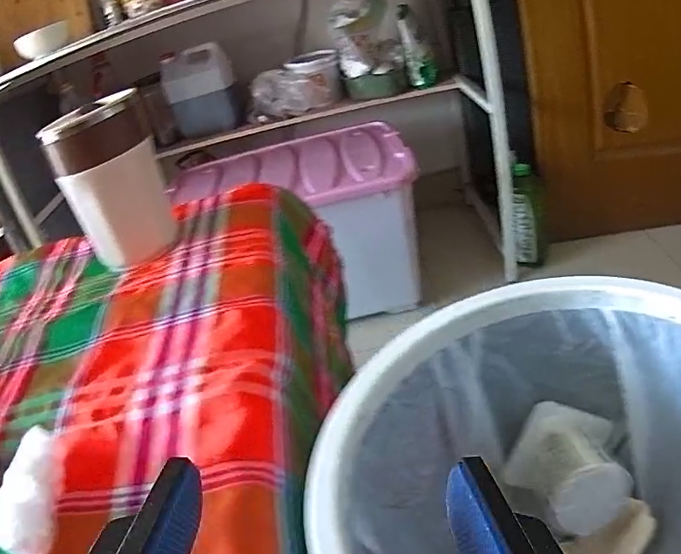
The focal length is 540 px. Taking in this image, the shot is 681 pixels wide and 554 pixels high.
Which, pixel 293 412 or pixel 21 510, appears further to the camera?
pixel 293 412

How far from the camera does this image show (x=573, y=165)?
3.709 feet

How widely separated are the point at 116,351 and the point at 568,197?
1106mm

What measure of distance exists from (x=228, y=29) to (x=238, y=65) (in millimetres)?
101

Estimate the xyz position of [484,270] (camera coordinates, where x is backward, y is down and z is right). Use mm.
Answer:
(-1185, -19, 325)

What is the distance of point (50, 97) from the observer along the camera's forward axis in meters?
1.20

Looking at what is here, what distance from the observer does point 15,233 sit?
1.01 meters

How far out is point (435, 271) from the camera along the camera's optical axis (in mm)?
1216

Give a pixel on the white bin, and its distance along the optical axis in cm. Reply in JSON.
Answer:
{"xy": [499, 296], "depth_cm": 28.3}

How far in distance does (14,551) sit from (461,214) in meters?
1.35

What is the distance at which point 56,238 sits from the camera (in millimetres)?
1126

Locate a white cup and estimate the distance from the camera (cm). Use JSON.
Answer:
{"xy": [569, 457], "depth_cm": 26.2}

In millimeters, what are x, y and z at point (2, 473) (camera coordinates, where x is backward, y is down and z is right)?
(-237, 103, -185)

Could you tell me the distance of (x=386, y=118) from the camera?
4.356 ft

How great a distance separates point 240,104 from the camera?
1.25 meters

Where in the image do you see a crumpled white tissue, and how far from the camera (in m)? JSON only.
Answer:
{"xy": [29, 492], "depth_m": 0.197}

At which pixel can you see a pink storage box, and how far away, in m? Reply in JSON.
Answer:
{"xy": [325, 170], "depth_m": 1.031}

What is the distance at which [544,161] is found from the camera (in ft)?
3.71

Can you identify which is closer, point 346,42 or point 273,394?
point 273,394

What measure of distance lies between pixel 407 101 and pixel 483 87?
0.27m

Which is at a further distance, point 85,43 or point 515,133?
point 515,133
